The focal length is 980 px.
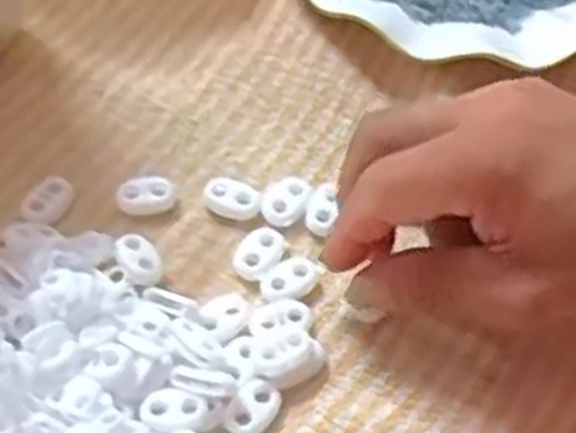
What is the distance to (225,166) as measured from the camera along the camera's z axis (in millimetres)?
394

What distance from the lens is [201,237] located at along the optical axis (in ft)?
1.228

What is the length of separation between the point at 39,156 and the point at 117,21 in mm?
76

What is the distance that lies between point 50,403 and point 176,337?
0.049 meters

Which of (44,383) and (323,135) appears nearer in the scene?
(44,383)

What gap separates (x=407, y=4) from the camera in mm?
424

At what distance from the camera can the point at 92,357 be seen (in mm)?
320

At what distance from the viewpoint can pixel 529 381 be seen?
0.341 meters

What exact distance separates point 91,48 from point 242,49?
0.063 meters

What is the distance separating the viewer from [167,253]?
36.7cm

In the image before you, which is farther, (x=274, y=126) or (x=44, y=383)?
(x=274, y=126)

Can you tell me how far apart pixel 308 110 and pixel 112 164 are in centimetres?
8.3

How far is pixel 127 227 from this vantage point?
375 millimetres

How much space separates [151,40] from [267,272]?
4.95 inches

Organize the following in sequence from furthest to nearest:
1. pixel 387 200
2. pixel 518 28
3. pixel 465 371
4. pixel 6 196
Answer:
pixel 518 28
pixel 6 196
pixel 465 371
pixel 387 200

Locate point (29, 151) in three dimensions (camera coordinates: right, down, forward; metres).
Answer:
(-0.102, -0.025, 0.394)

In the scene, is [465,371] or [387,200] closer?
[387,200]

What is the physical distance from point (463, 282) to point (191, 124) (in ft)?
0.461

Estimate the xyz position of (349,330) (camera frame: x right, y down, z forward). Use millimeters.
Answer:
(22, 41, 352)

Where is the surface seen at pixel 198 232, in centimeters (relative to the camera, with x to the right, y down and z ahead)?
(-3.4, 0.6, 37.5)

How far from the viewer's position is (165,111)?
0.403 meters

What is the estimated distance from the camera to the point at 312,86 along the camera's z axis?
41.5cm

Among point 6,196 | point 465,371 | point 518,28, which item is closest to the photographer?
point 465,371
